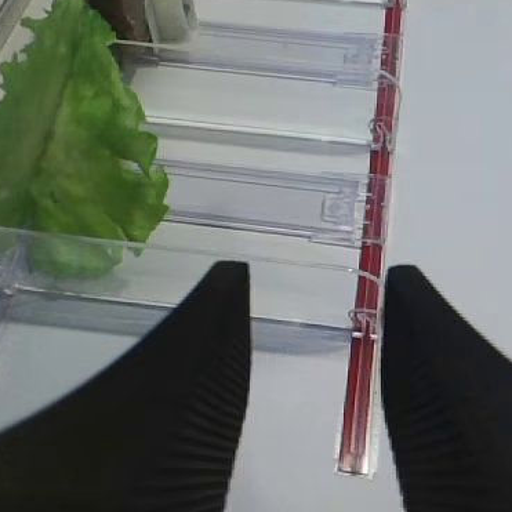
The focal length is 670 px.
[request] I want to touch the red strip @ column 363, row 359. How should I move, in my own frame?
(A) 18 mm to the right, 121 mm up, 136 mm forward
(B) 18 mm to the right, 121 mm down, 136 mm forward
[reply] B
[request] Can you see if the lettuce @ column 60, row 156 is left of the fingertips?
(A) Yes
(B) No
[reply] A
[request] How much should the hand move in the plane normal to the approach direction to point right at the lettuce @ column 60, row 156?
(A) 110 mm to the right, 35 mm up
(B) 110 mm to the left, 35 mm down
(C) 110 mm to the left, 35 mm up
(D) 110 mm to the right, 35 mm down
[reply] B
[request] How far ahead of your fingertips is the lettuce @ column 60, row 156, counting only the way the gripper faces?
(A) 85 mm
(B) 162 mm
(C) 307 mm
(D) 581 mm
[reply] B
